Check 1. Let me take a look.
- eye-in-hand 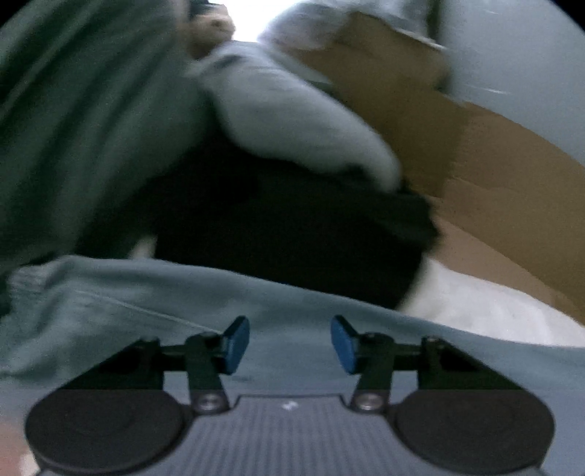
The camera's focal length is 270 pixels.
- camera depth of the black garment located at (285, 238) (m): 0.238
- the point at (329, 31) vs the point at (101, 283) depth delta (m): 0.103
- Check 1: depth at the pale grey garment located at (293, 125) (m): 0.229
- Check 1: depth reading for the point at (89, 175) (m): 0.195
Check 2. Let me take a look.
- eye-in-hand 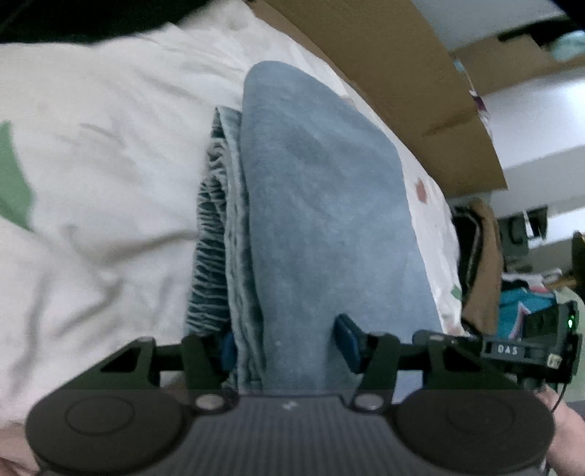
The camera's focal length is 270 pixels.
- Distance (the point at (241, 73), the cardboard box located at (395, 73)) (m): 0.371
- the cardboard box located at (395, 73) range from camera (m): 0.429
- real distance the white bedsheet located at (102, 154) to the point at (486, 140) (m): 0.678
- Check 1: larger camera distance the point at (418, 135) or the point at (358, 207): point at (418, 135)
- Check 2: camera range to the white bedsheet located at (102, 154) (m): 0.134
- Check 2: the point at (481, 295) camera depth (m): 0.562
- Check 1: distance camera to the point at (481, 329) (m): 0.242
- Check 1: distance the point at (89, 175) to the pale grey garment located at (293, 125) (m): 0.201
